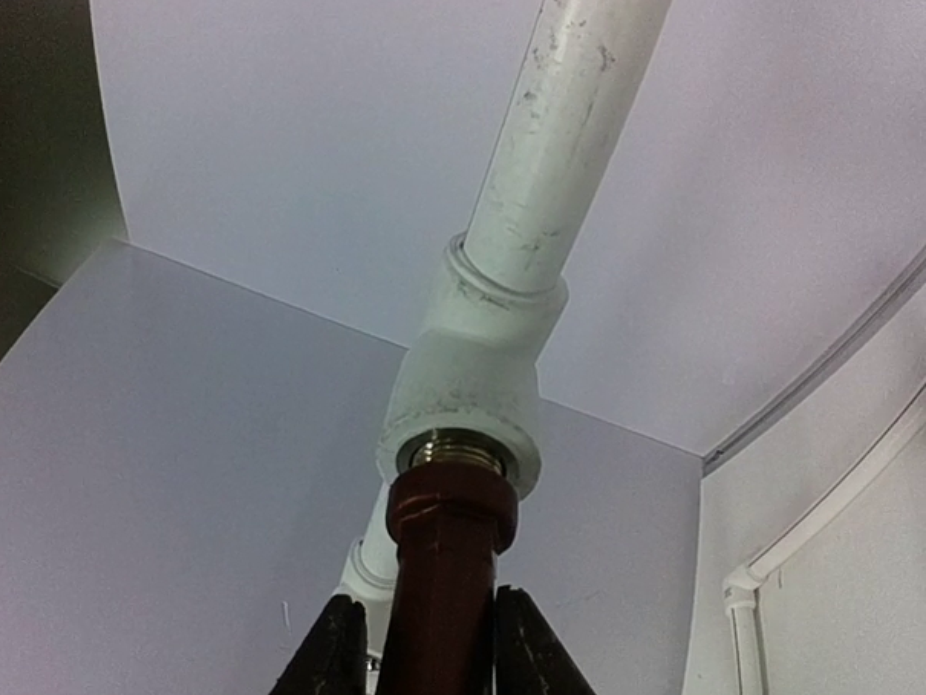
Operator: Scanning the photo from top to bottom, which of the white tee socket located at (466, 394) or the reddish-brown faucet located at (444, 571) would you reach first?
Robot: the white tee socket
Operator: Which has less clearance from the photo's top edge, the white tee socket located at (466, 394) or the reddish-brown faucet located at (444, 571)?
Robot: the white tee socket
